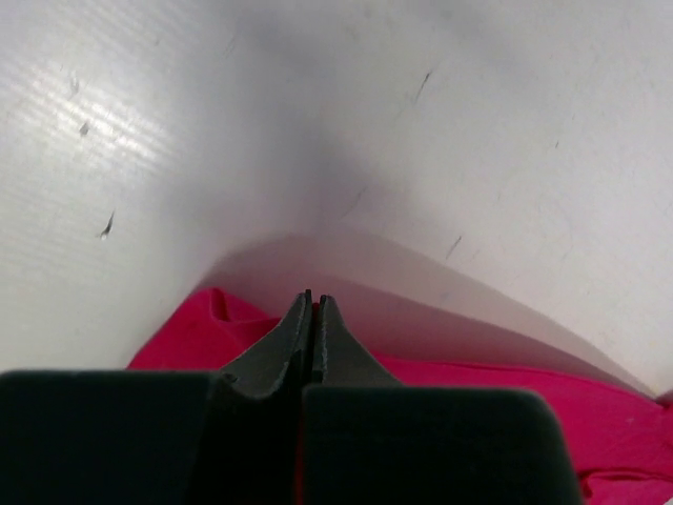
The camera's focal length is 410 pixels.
> What's the distance to the point at x=232, y=200 from the camera position? A rough figure will do.
176mm
> Q: distance between the point at x=259, y=141 and the point at x=320, y=180? A rough figure will do.
31mm
> Guess how far the point at x=233, y=280 is from the lens. A rough figure will do.
197mm
> What's the distance from my viewpoint to the point at x=338, y=356? A rough figure will do.
89mm
> How far away from the viewer does the point at x=125, y=169 sit? A rough figure will do.
159mm
> Determine whether the point at x=161, y=89 is located at a distance greater than 100mm from the camera.
yes
